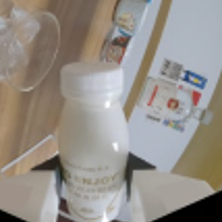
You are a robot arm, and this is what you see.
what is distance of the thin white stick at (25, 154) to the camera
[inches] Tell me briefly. 14.1 inches, roughly.
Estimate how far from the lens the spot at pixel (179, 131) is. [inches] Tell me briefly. About 82.3 inches from the camera.
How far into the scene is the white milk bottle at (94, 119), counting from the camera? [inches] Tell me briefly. Around 3.8 inches.
